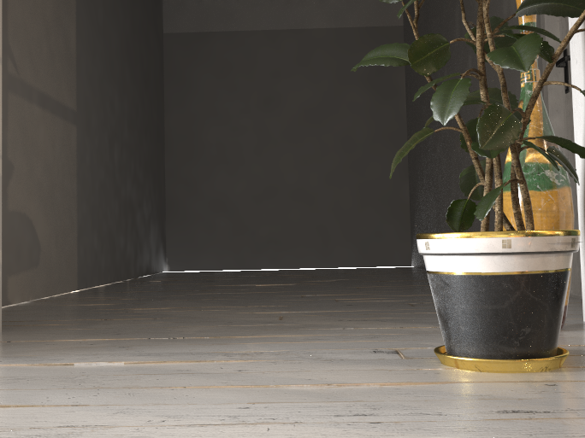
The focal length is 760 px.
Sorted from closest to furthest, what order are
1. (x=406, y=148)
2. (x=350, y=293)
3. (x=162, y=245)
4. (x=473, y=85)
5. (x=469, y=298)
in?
1. (x=469, y=298)
2. (x=406, y=148)
3. (x=350, y=293)
4. (x=473, y=85)
5. (x=162, y=245)

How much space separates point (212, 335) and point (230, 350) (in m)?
0.33

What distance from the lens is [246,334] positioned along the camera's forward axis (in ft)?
7.72

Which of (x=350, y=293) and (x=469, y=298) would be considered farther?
(x=350, y=293)

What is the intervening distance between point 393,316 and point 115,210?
361cm

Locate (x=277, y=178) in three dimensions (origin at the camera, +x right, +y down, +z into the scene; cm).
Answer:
(-16, -44, 819)

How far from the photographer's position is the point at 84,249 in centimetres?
508

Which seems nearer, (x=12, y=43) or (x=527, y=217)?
(x=527, y=217)

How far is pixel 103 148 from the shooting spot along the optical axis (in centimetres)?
563

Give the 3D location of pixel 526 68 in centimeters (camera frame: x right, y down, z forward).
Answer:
(45, -29, 145)

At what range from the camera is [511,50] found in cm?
151

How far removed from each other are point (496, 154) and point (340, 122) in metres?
6.61

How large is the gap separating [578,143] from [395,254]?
567 cm

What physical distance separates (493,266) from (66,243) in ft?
11.8

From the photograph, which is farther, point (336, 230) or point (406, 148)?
point (336, 230)

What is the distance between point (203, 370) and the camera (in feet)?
5.59

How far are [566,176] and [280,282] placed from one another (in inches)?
134

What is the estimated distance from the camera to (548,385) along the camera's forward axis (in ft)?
4.80

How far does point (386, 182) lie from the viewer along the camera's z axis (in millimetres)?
8170

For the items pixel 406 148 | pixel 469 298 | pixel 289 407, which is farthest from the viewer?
pixel 406 148

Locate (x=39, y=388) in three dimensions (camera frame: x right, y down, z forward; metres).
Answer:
(-0.51, 0.34, 1.53)

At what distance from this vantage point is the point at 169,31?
8.25 m

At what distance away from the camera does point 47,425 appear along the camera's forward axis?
3.98 feet
